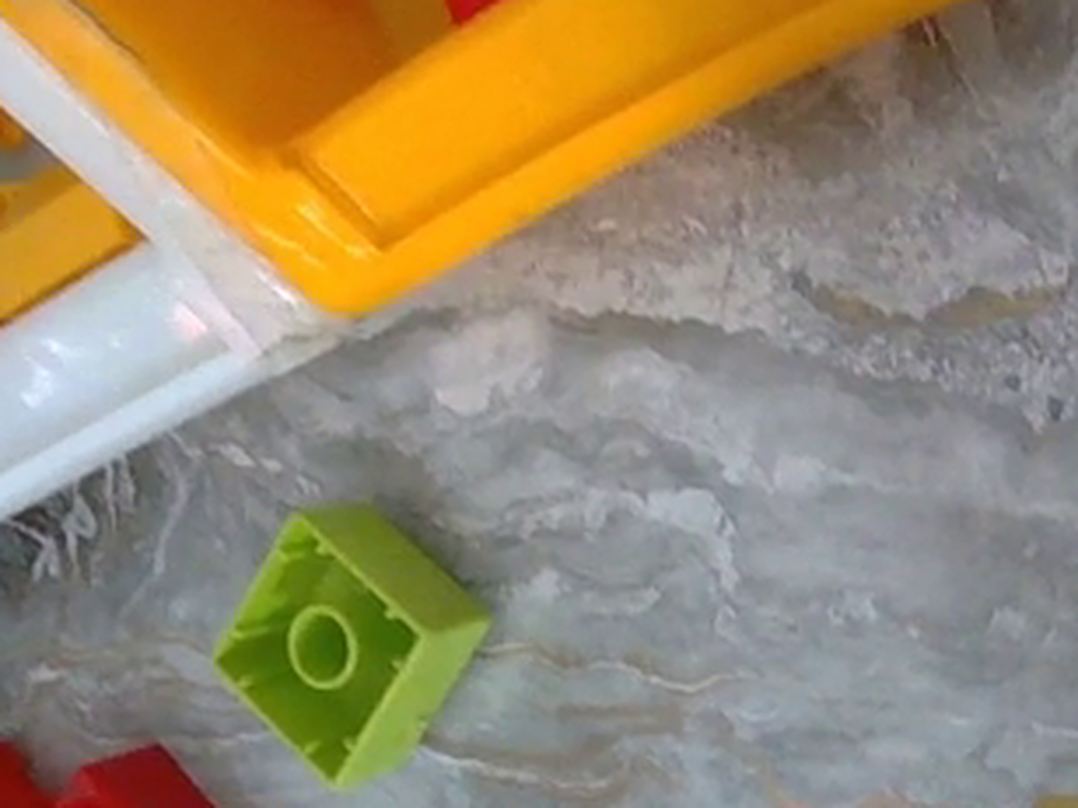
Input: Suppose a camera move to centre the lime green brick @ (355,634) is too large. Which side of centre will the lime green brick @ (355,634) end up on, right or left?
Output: right
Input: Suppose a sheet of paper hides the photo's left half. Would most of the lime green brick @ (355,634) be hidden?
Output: yes
